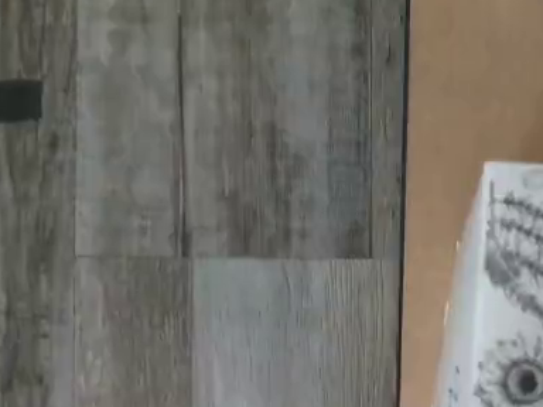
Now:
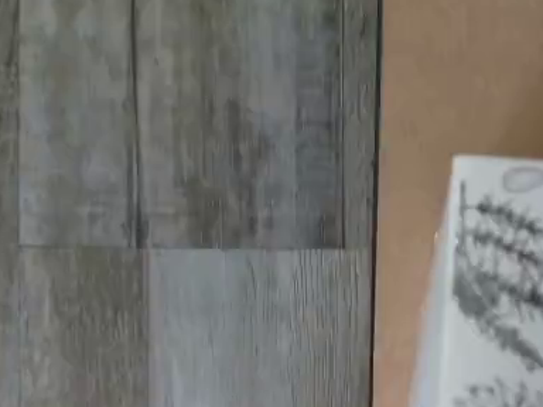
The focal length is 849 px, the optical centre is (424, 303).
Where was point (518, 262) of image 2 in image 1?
[535, 243]
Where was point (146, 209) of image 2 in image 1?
[191, 222]
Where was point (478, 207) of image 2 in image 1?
[504, 200]
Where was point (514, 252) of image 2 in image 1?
[532, 235]
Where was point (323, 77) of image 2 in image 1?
[352, 101]
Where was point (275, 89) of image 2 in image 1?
[308, 112]
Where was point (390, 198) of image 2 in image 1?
[417, 209]
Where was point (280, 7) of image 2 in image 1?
[314, 38]
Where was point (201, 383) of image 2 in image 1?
[239, 382]
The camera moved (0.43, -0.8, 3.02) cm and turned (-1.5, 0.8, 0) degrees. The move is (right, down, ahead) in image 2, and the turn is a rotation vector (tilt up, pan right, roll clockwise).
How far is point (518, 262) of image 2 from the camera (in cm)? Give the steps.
In image 1: (535, 243)
Lens distortion: small
With the camera's turn undone = (535, 243) rotated by (1.5, -0.8, 0) degrees = (523, 221)
Disparity in y = 221 - 262 = -41 px
Pixels from centre = 221 - 303 = -82 px
Depth = (focal length · move down - pixels from centre · move ahead) / disparity = (849 · (-0.8) - (-82) · 3.02) / (-41) = (-679.2 - (-247.64)) / (-41) = -431.56 / (-41) = 10.5 cm
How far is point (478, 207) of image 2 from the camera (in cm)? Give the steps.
In image 1: (504, 200)
Lens distortion: small
With the camera's turn undone = (504, 200) rotated by (1.5, -0.8, 0) degrees = (492, 178)
Disparity in y = 178 - 207 = -29 px
Pixels from centre = 178 - 303 = -125 px
Depth = (focal length · move down - pixels from centre · move ahead) / disparity = (849 · (-0.8) - (-125) · 3.02) / (-29) = (-679.2 - (-377.5)) / (-29) = -301.7 / (-29) = 10.4 cm
